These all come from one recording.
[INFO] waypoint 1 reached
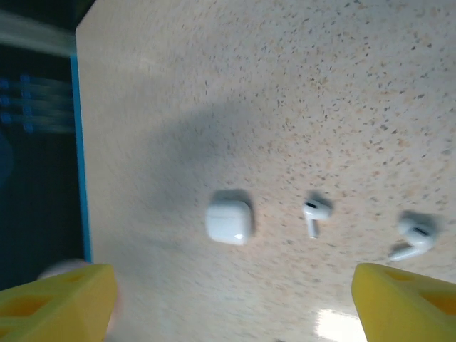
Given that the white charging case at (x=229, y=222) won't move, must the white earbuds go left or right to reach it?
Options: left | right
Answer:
left
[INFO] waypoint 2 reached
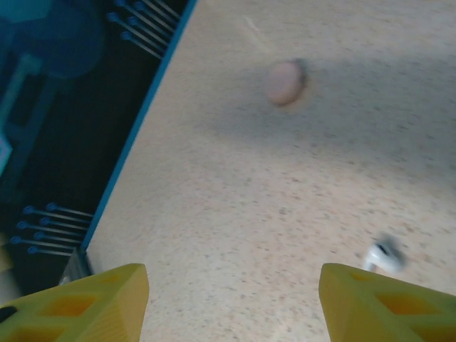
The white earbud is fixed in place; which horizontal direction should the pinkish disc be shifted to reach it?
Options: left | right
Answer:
right
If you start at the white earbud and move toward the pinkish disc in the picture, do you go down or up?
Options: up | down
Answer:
up
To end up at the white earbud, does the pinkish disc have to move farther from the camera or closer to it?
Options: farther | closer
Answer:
closer
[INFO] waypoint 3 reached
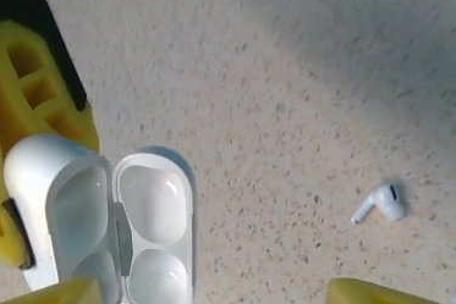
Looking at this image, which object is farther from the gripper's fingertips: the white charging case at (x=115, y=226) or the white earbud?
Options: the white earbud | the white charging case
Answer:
the white earbud
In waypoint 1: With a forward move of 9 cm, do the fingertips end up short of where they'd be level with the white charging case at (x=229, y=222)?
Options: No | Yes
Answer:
Yes
